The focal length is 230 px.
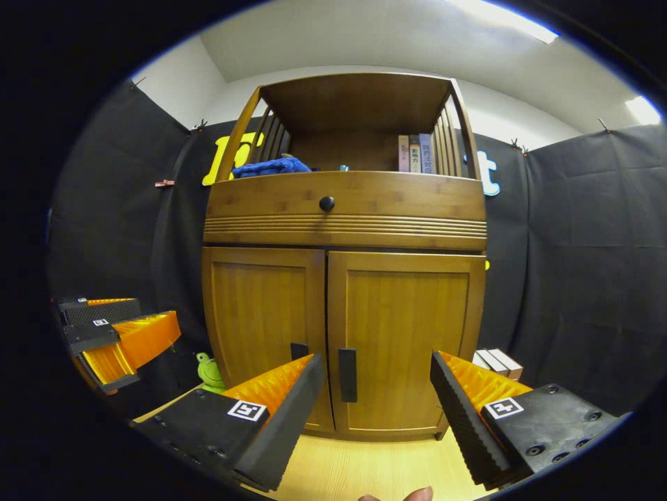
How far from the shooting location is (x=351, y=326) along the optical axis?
1.166ft

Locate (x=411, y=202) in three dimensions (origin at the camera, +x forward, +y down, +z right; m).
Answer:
(0.350, -0.094, 0.130)

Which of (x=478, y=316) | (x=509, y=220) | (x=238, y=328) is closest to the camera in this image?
(x=478, y=316)

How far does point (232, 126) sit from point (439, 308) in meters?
1.23

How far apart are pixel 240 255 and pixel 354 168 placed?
0.54 metres

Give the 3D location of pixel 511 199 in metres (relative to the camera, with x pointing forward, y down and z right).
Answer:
(0.818, -0.306, 0.868)

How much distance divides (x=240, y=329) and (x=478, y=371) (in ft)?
1.40

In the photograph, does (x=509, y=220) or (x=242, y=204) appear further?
(x=509, y=220)

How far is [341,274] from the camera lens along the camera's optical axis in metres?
0.36

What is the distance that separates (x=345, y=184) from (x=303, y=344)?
31.8 centimetres

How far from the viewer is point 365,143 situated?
73.7cm

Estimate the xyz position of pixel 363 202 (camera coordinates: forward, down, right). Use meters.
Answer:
(0.365, -0.093, 0.048)

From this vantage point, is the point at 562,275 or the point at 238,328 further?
the point at 562,275

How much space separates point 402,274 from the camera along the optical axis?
34.4 cm

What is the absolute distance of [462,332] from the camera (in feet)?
1.04

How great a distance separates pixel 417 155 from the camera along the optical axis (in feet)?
1.86

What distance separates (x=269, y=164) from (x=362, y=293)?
0.36 m

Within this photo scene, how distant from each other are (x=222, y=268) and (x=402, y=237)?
34.8 centimetres

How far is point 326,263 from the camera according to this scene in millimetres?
375

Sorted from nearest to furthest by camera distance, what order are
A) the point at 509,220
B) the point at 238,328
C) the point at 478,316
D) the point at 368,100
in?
the point at 478,316 < the point at 238,328 < the point at 368,100 < the point at 509,220

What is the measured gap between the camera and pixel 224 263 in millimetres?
405

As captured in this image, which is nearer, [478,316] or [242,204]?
[478,316]

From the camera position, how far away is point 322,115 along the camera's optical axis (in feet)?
2.12
